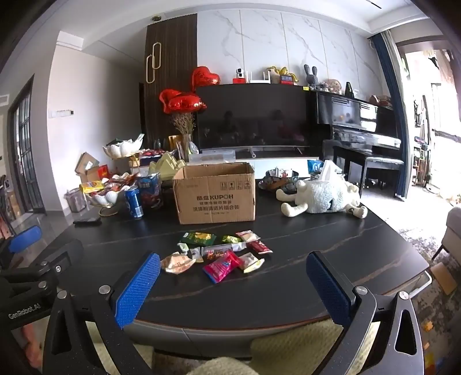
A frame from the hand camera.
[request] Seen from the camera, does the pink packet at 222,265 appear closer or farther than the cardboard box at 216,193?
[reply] closer
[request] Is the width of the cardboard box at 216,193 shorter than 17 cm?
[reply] Nope.
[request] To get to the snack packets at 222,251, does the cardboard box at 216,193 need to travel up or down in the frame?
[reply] down
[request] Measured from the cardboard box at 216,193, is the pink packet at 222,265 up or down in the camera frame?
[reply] down
